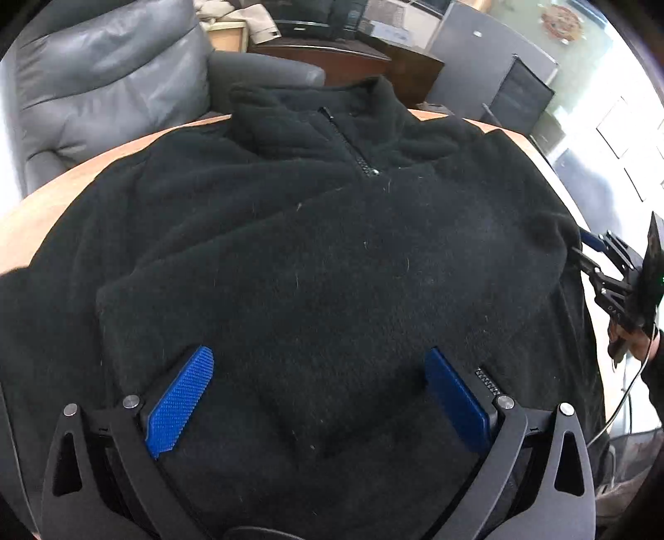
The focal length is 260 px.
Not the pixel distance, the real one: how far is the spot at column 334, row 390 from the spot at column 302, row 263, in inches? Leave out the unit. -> 2.4
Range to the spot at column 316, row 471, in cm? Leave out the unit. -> 8.9
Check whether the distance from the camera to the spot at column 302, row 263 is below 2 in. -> No.
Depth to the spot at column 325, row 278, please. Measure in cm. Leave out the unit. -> 12.1
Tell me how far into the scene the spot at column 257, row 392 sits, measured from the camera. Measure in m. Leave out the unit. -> 0.104
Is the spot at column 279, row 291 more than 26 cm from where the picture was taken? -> No.
